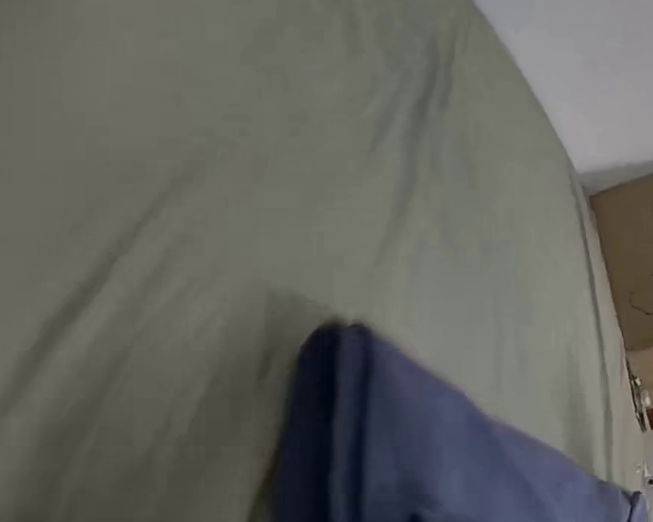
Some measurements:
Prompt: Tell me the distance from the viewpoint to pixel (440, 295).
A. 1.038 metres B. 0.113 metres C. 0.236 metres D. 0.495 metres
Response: C. 0.236 metres

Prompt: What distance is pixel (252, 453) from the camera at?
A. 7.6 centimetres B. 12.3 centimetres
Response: B. 12.3 centimetres

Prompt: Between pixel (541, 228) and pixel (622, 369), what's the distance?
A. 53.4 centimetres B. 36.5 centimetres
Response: A. 53.4 centimetres

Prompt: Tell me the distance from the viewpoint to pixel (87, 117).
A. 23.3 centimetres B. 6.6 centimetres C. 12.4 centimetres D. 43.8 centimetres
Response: C. 12.4 centimetres

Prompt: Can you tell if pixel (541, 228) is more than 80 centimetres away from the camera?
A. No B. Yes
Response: A. No

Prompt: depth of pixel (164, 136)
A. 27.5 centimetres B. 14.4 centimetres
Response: B. 14.4 centimetres

